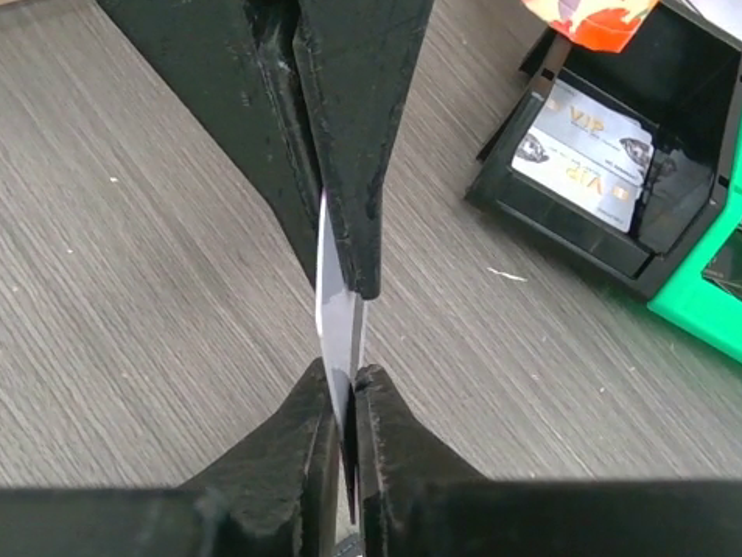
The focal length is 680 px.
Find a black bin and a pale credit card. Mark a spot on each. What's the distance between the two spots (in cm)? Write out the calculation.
Black bin: pixel (671, 80), depth: about 44.5 cm
Pale credit card: pixel (567, 173), depth: about 42.4 cm
Difference across the image: about 10.1 cm
Depth difference = 44.5 - 42.4 = 2.1 cm
Total distance = sqrt(difference across the image^2 + depth difference^2) = sqrt(10.1^2 + 2.1^2) = 10.3 cm
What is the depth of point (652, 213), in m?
0.414
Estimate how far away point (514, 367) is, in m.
0.367
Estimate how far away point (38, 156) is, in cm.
33.6
